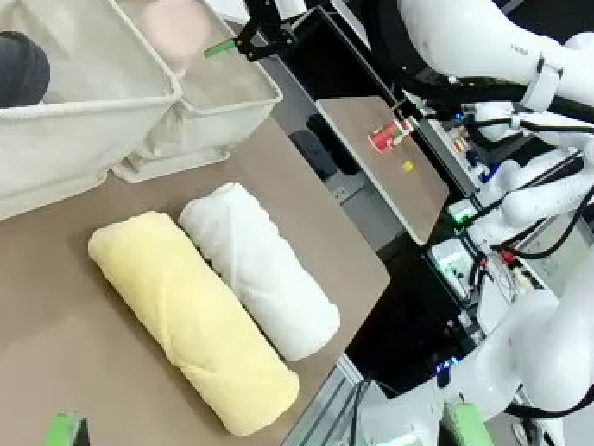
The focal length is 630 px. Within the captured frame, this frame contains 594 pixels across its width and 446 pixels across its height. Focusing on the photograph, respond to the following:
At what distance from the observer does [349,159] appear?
199.3 centimetres

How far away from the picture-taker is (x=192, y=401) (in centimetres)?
53.6

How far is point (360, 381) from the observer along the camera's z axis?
113.3 centimetres

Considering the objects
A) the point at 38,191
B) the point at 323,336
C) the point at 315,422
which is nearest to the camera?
the point at 38,191

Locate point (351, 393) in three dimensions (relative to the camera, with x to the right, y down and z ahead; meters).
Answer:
(0.100, 0.304, 1.093)

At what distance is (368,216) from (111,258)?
66.58 inches

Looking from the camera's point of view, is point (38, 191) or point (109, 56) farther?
point (109, 56)

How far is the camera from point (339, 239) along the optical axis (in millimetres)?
1064

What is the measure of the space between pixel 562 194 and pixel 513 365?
46.11 inches

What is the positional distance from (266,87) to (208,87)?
0.293ft

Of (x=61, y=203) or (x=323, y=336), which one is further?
(x=323, y=336)

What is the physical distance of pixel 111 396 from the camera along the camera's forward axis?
46.6cm

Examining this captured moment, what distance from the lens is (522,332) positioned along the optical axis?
902 mm

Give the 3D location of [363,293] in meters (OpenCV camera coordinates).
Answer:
(0.109, 0.113, 1.012)

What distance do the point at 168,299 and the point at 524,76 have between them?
0.416 m

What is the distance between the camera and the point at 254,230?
67.1cm

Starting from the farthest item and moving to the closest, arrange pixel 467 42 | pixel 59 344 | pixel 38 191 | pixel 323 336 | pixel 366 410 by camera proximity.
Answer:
1. pixel 366 410
2. pixel 323 336
3. pixel 467 42
4. pixel 38 191
5. pixel 59 344

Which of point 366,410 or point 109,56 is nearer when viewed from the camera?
point 109,56

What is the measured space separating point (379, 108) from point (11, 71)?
220.5 centimetres

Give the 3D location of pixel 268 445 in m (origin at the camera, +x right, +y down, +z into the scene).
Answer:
(-0.026, 0.215, 0.581)

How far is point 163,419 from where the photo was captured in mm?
494

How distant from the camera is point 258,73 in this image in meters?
0.856

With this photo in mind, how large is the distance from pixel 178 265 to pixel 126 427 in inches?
5.78
